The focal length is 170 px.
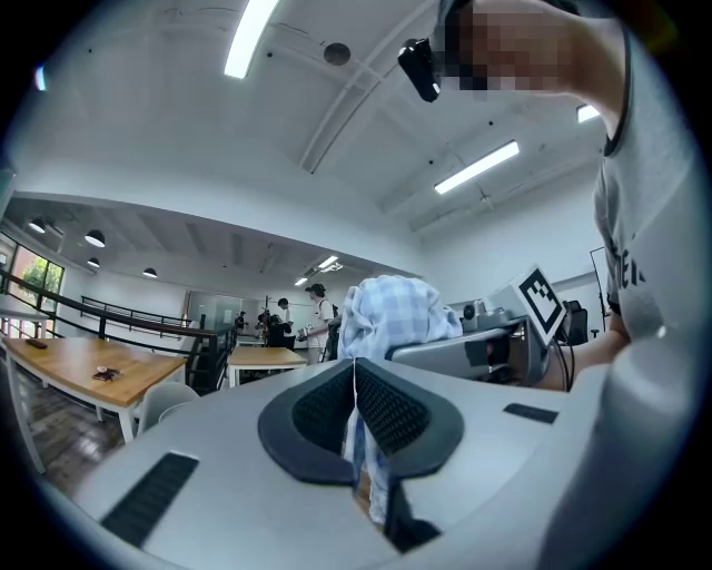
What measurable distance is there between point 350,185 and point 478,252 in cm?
253.0

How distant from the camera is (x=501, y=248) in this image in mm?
2258

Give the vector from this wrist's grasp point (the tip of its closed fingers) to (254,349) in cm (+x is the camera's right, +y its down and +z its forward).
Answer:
(-136.9, 86.8, 186.8)

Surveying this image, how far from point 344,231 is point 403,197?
3.956 feet

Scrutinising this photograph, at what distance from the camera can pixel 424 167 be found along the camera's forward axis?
217.0 cm

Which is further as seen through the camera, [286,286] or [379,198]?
[286,286]

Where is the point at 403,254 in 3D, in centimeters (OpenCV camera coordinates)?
(90.4, -49.9, 303.4)

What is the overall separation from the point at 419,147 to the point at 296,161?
1763 mm

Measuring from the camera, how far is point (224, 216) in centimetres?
143.6

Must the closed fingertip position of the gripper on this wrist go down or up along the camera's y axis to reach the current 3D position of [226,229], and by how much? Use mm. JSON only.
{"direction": "up", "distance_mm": 630}

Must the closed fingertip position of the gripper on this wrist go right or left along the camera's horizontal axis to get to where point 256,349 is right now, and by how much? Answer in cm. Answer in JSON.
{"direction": "left", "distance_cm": 136.0}

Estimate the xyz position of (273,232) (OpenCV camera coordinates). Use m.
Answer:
(-0.913, -0.548, 1.727)

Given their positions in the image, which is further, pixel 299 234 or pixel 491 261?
pixel 491 261

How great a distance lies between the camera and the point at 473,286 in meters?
2.592

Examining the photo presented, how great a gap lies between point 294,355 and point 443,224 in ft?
11.339

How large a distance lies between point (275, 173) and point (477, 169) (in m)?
2.525

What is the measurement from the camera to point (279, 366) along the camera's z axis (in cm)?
140.6

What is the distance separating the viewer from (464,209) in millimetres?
2581

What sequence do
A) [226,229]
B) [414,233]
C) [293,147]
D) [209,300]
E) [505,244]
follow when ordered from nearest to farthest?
[226,229]
[293,147]
[505,244]
[414,233]
[209,300]

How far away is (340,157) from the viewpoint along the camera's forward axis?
2.098 m

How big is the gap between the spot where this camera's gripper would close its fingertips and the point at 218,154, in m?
2.729

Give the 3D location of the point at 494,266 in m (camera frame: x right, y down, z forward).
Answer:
(2.346, -0.243, 2.333)

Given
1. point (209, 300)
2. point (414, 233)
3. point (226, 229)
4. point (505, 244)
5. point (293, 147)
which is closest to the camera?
point (226, 229)

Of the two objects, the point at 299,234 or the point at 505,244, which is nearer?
the point at 299,234

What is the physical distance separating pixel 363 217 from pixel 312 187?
36.48 inches

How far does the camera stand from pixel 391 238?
115.56 inches

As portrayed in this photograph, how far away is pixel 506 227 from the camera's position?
2.186m
